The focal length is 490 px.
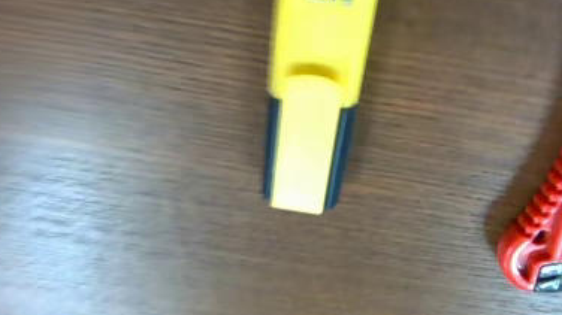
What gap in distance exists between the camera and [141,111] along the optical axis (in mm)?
154

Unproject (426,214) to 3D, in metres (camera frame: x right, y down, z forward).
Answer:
(0.047, 0.018, 0.157)

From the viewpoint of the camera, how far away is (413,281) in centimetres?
16.8

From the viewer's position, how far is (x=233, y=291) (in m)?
0.182

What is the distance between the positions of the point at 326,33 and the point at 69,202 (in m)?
0.112

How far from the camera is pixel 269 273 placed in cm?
17.6

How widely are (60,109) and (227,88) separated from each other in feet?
0.187

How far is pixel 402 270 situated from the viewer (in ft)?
0.548

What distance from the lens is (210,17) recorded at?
139mm

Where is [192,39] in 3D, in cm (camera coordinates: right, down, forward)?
(-2.6, -3.4, 14.2)

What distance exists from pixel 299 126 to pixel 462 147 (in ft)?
0.167

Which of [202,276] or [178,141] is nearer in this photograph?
[178,141]

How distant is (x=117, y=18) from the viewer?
142 mm

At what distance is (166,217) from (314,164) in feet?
0.207

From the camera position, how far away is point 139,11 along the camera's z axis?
0.140 metres

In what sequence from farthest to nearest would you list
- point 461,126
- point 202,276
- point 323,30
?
point 202,276 → point 461,126 → point 323,30

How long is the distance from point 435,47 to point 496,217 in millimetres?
59

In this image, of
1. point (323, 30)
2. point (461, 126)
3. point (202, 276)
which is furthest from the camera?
point (202, 276)

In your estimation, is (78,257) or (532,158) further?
(78,257)

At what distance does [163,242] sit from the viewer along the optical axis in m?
0.176

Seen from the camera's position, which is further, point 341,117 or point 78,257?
point 78,257

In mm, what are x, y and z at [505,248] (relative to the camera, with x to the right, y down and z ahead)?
(71, 29, 151)

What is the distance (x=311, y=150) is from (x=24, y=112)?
0.098m
